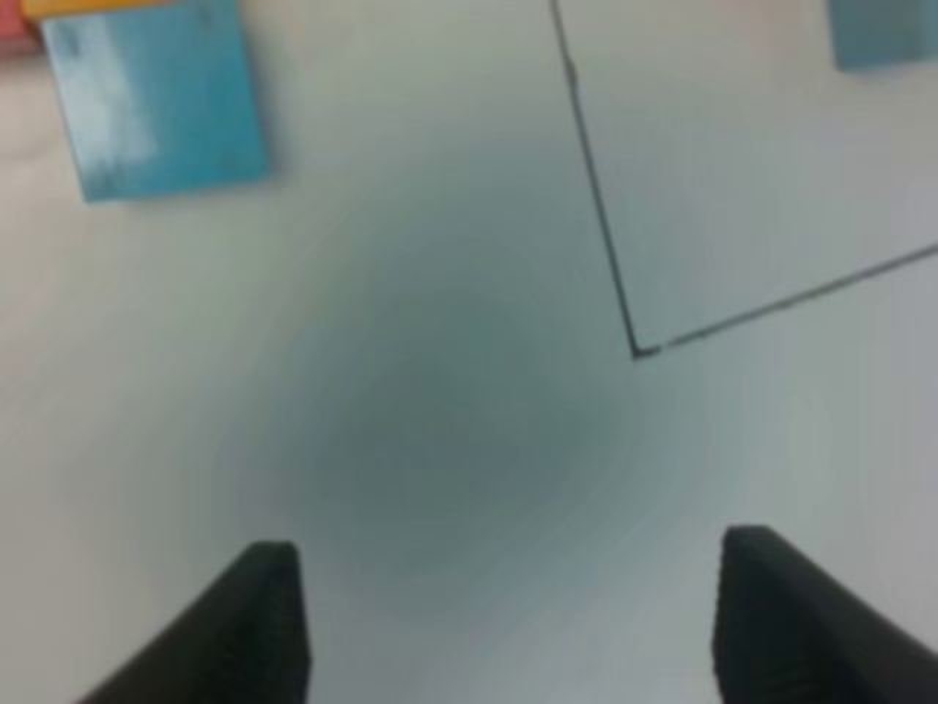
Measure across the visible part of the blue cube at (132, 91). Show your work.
True size ≈ 4.1 cm
Endpoints: (60, 104), (250, 71)
Apparent size = √((250 - 60)² + (104 - 71)²) = 193 px
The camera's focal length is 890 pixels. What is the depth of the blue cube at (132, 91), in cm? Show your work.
Distance = focal length · true size / apparent size = 890 · 4.1 / 193 = 18.9 cm
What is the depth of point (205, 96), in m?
0.20
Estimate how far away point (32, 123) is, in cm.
22.4
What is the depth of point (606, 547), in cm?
31.0
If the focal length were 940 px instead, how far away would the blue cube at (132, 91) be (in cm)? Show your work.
Distance = focal length · true size / apparent size = 940 · 4.1 / 193 = 20.0 cm
